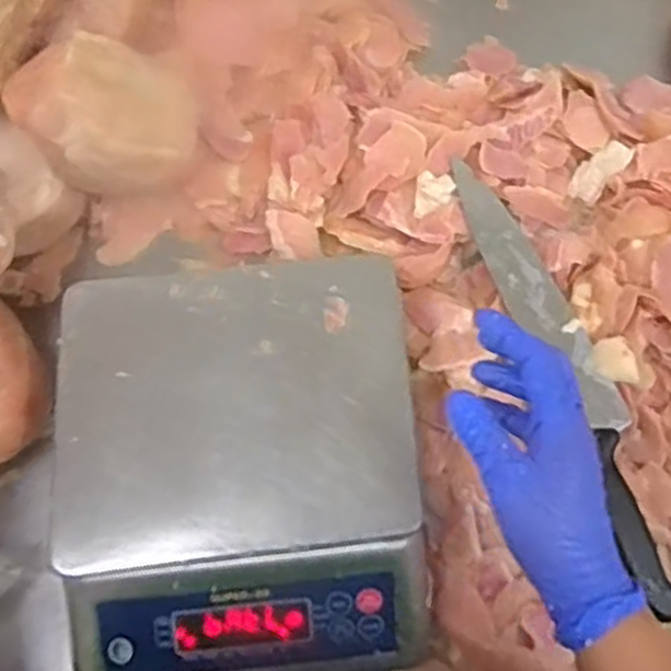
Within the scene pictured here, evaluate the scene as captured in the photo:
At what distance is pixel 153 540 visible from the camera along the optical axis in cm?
54.8

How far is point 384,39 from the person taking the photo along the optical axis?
29.28 inches

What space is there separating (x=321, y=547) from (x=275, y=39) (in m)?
0.44

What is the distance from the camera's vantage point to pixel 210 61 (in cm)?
72.5

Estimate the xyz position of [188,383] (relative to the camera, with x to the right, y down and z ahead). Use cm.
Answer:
(-9.3, 2.8, 56.5)

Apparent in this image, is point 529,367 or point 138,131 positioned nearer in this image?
point 529,367

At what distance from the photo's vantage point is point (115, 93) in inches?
24.55

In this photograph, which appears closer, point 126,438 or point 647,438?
point 126,438

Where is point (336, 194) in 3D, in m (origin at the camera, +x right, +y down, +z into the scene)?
(0.002, -0.120, 0.705)

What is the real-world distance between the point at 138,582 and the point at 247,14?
18.51 inches

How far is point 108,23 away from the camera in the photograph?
656 millimetres

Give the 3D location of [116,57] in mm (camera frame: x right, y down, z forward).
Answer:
(-167, -213, 640)

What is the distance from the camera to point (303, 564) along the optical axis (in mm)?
551

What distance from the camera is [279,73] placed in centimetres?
74.0

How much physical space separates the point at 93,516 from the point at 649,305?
42.7 cm

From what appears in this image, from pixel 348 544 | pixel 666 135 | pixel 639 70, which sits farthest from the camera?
pixel 639 70

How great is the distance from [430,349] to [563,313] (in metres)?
0.11

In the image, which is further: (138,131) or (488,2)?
(488,2)

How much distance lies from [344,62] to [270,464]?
0.37 meters

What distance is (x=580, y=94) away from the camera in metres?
0.72

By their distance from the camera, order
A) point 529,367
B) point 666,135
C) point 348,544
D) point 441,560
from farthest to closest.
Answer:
point 666,135 > point 441,560 > point 348,544 > point 529,367

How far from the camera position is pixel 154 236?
0.71 m

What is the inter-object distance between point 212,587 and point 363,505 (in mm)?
105
